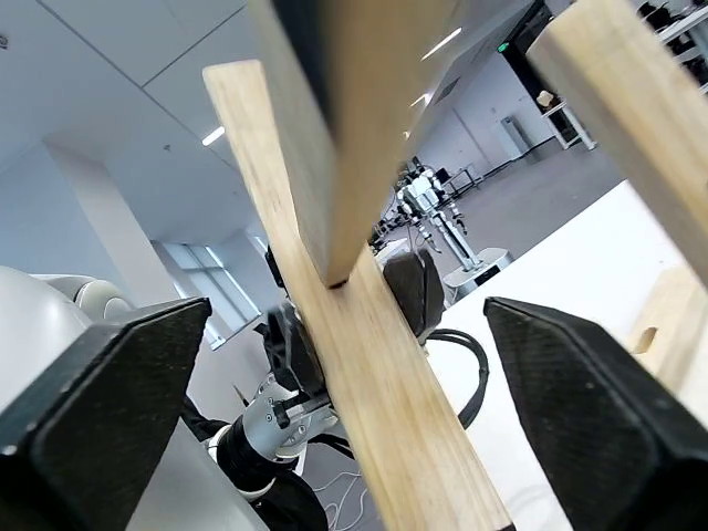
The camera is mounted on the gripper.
distance from camera to the surface at <337, 292>? Tell me briefly. About 126 millimetres.
Could you figure out which of the surface at <427, 457> and the surface at <146, 315> is farther away? Answer in a sentence. That's the surface at <427, 457>.
How far is the surface at <415, 277> from me, looking through this camera? Answer in a sentence. It's roughly 118 millimetres from the lens.
What's the straight distance from the surface at <337, 292> over to the surface at <146, 315>? Answer in a sentence. My estimate is 66 millimetres.
